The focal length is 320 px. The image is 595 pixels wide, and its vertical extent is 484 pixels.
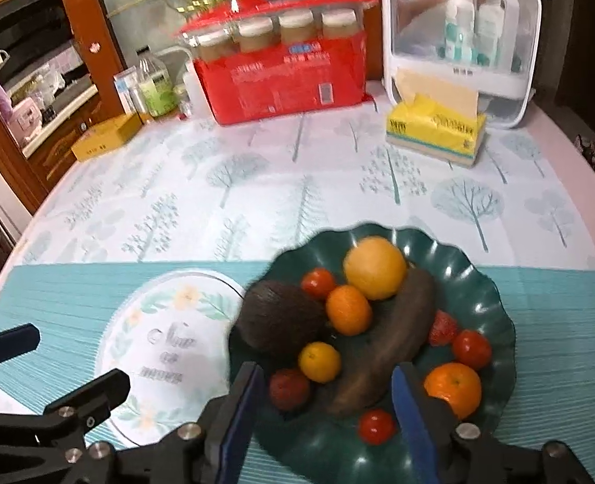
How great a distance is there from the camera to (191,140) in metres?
0.571

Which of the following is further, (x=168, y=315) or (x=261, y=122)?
(x=261, y=122)

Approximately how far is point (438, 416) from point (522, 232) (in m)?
0.326

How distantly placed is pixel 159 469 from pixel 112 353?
11.87 inches

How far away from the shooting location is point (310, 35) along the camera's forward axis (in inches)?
17.36

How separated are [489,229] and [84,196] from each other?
2.291ft

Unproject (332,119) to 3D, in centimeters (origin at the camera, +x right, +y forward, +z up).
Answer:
(5.7, 52.8, 21.7)

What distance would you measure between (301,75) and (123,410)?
535 mm

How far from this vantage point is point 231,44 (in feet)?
1.474

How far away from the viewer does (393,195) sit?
1.230 feet

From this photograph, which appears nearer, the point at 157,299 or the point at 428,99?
the point at 157,299

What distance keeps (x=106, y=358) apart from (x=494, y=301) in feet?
1.305

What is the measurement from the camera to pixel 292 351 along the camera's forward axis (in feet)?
0.758

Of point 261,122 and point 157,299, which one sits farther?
point 261,122

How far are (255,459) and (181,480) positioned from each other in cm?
19.4

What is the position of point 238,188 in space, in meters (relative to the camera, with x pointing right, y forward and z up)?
(-0.082, 0.433, 0.074)

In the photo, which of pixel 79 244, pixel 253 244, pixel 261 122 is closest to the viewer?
pixel 253 244

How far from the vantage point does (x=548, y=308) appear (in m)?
0.240

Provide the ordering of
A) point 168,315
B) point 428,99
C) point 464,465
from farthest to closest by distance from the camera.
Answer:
point 428,99 → point 168,315 → point 464,465

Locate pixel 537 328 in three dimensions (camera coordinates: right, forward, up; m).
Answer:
(0.227, 0.230, -0.075)

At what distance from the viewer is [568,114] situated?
6.395ft

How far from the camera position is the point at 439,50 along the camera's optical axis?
44.0 centimetres

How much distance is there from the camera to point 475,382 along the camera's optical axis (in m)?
0.182
